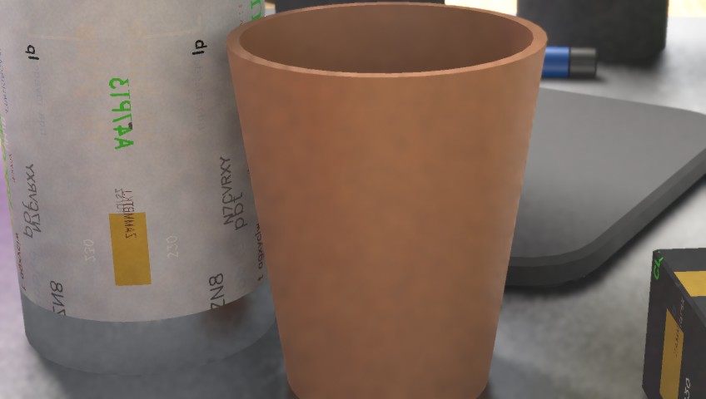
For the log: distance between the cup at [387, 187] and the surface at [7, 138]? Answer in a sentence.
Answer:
The 3D distance between the cup at [387, 187] and the surface at [7, 138] comes to 10.4cm.
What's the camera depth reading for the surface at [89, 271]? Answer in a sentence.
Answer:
The camera's distance to the surface at [89, 271] comes out to 29.3cm.
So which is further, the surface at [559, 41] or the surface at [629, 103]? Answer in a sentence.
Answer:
Of the surface at [559, 41] and the surface at [629, 103], the more distant from the viewpoint is the surface at [559, 41].
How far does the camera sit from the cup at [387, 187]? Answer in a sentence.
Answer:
From where the picture was taken, the cup at [387, 187] is about 25.0cm away.
